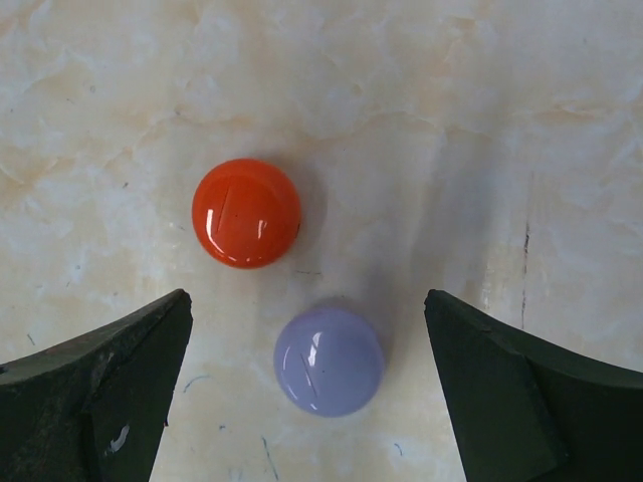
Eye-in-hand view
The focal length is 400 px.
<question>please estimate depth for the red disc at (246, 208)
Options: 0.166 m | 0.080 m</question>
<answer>0.166 m</answer>
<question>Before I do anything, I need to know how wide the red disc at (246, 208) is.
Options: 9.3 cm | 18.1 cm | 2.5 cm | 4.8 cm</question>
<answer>4.8 cm</answer>
